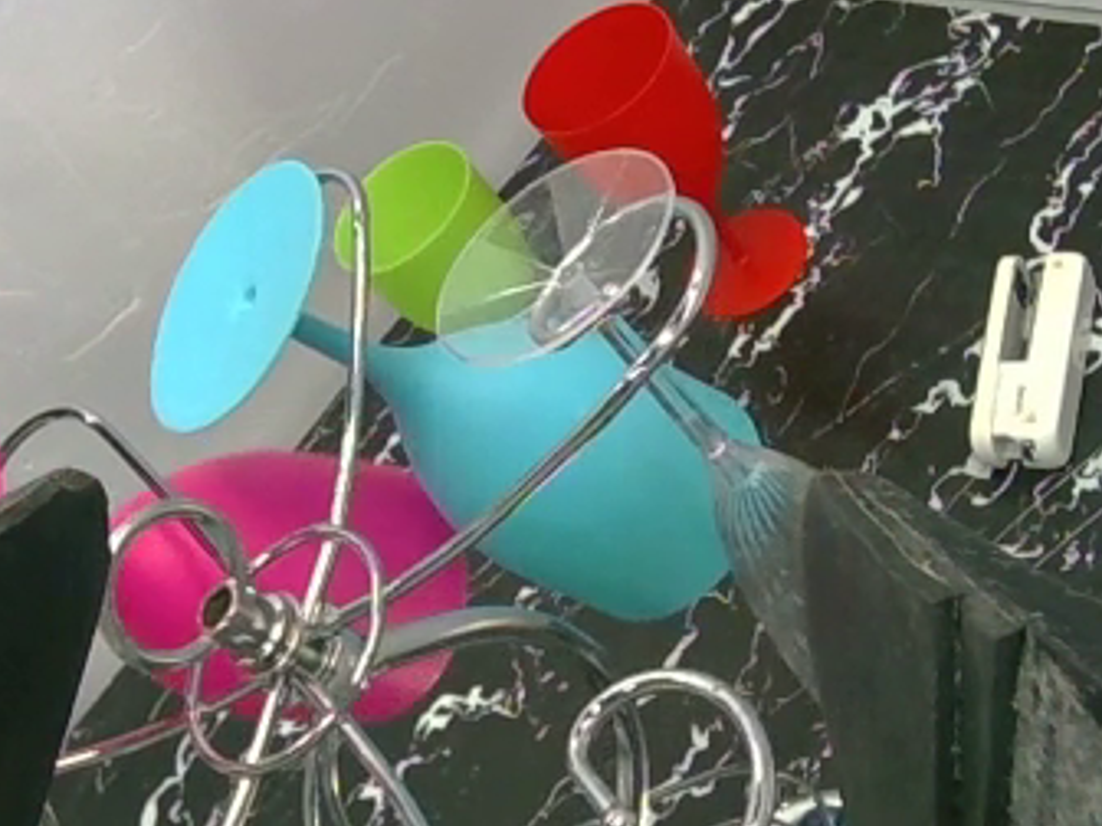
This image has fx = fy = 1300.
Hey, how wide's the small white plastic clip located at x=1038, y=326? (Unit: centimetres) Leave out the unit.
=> 4.3
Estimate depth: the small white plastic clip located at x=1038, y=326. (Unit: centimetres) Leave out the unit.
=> 56.4
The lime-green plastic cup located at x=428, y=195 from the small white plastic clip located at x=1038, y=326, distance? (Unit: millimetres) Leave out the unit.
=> 301
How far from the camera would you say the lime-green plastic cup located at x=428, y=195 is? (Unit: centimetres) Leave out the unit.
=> 66.5
